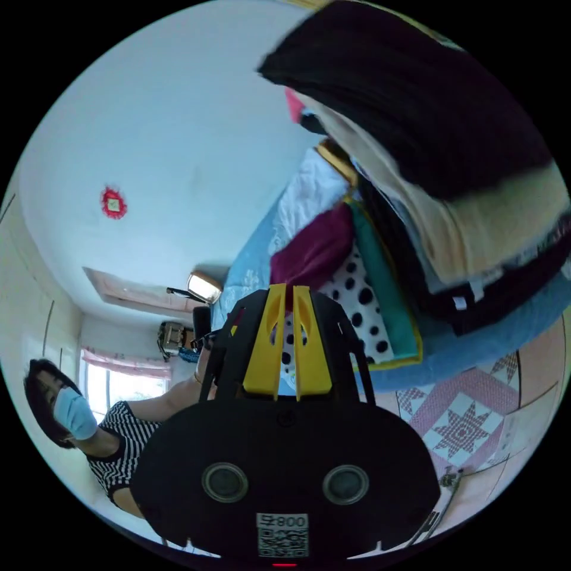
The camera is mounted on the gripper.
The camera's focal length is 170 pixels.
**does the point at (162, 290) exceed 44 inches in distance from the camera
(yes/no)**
yes

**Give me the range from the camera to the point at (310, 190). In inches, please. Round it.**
Its depth is about 23 inches.

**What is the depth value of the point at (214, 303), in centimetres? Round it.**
The depth is 190 centimetres.

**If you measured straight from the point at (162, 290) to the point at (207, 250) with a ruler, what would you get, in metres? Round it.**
1.30 metres

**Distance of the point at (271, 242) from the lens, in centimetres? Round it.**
The point at (271, 242) sits about 91 centimetres away.

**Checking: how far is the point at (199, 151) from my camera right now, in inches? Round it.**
It's about 25 inches away.

